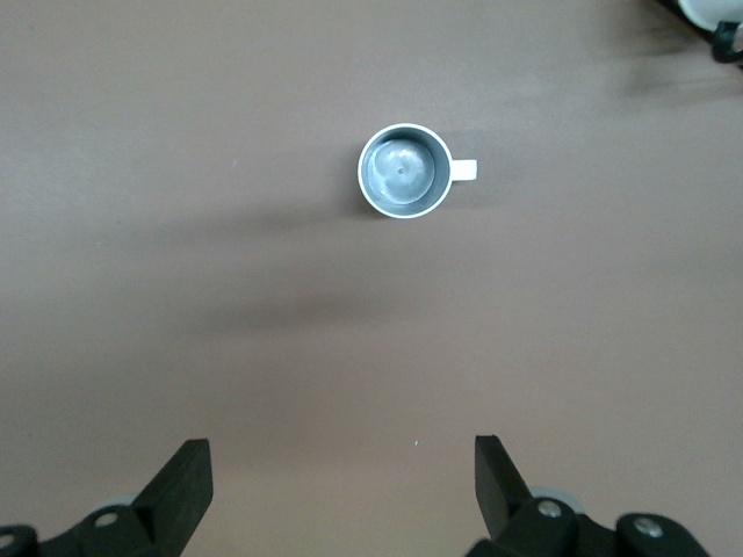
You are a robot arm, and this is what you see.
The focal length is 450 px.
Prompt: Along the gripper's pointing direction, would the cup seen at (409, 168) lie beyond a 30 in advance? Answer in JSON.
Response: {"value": false}

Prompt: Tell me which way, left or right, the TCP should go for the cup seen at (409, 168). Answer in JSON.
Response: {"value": "right"}

